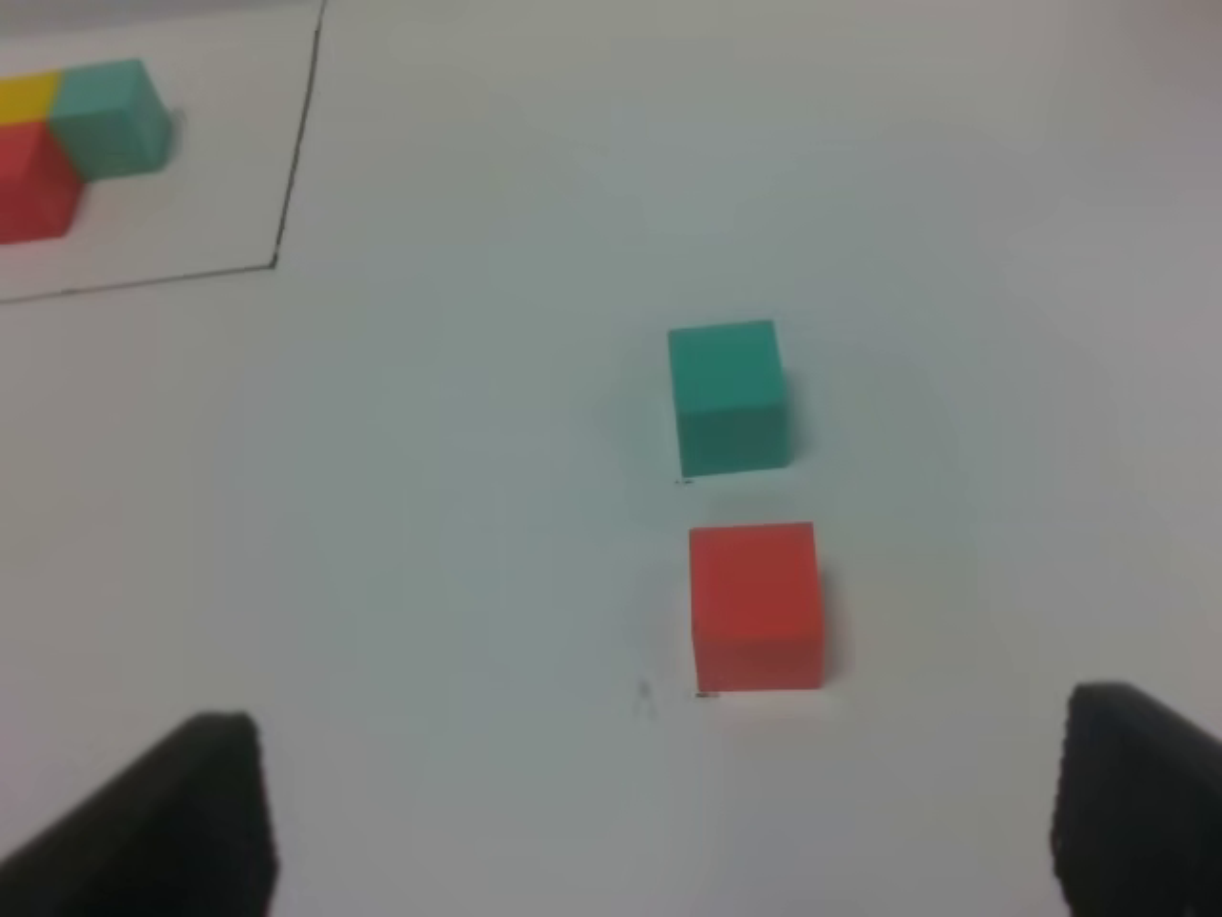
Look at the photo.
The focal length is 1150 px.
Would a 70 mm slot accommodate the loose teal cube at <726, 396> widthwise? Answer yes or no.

yes

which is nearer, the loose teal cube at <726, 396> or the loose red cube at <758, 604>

the loose red cube

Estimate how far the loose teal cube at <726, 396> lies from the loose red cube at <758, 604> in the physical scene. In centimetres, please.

roughly 8.3 cm

